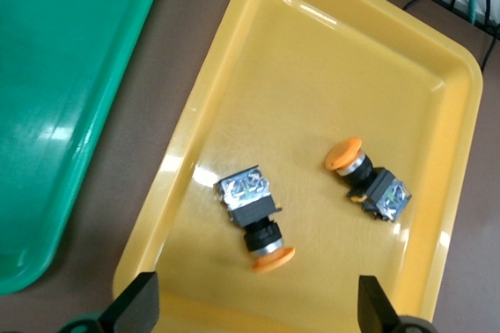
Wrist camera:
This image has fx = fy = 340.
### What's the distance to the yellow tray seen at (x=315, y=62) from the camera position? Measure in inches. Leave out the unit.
12.8

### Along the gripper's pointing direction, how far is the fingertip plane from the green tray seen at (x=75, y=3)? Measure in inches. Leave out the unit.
4.7

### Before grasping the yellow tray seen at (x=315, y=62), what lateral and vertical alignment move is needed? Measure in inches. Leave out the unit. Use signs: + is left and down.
-1.7, -5.2

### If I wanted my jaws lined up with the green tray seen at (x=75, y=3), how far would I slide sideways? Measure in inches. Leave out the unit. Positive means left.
5.9

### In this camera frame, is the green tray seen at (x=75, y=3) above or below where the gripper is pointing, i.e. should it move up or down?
up

